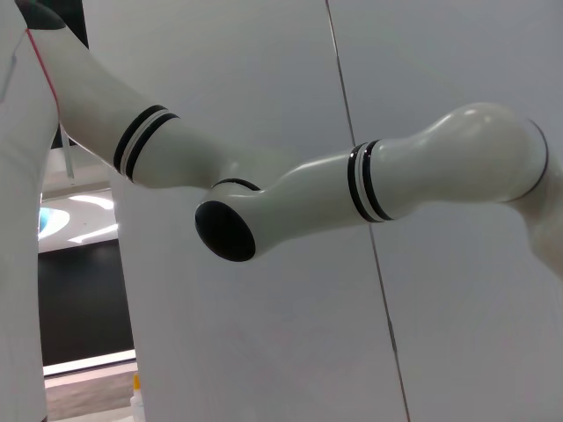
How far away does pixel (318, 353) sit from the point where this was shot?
80.7 cm
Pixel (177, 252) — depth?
82.7 cm
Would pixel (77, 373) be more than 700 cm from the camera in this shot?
No
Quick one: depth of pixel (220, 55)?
86.7 cm
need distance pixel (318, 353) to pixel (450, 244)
26.2 cm
